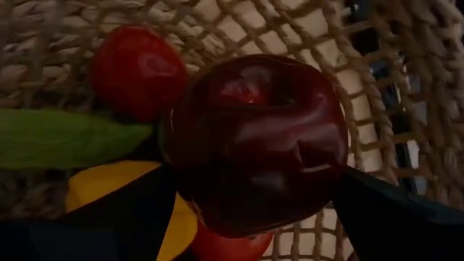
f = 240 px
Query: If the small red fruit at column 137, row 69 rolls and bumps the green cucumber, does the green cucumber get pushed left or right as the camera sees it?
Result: left
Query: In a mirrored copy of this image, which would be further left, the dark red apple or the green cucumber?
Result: the dark red apple
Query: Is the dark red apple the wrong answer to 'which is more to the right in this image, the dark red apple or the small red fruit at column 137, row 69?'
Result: no
